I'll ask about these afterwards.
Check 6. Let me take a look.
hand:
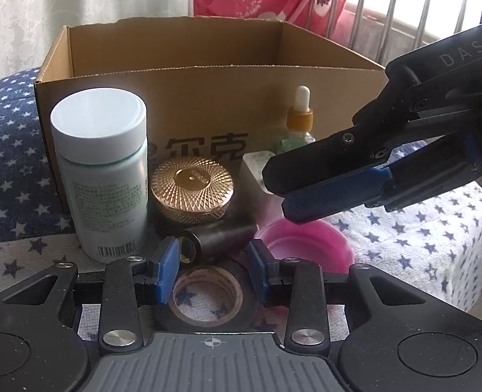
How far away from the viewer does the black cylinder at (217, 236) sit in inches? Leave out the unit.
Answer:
7.1
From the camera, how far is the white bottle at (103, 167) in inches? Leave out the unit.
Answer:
5.3
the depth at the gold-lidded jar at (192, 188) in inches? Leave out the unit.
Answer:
7.5
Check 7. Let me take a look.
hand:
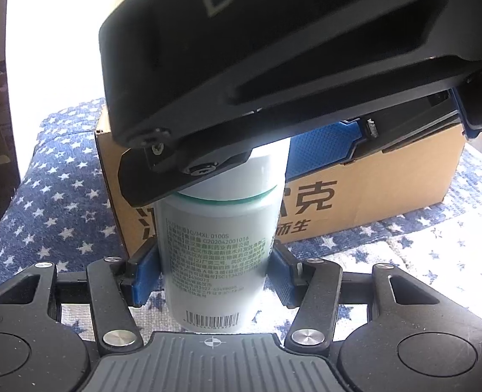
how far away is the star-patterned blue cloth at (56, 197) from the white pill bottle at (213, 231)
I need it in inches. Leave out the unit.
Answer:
9.8
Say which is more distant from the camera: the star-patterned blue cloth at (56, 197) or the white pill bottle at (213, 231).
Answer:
star-patterned blue cloth
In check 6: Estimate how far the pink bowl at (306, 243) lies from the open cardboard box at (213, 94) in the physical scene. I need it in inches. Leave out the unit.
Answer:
4.5
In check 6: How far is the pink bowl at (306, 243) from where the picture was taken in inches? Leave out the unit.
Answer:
8.0
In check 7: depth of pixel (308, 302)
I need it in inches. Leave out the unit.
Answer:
3.2
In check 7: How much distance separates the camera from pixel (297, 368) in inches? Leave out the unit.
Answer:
2.2
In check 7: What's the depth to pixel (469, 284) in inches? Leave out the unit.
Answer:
7.6
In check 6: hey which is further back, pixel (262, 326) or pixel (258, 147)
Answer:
pixel (258, 147)
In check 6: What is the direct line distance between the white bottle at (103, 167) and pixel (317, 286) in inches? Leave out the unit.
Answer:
4.0
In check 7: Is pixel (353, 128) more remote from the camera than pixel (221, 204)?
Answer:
Yes
